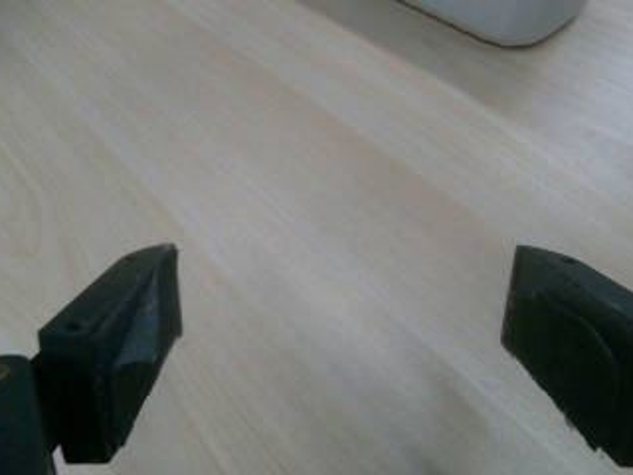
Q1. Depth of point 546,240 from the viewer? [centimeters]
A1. 15.1 cm.

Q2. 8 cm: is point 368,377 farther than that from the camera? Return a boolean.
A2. True

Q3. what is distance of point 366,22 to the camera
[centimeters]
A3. 22.2 cm.

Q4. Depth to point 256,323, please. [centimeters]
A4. 13.8 cm.

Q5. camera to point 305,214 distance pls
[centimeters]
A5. 16.0 cm.

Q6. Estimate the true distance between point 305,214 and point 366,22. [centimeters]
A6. 12.3 cm.

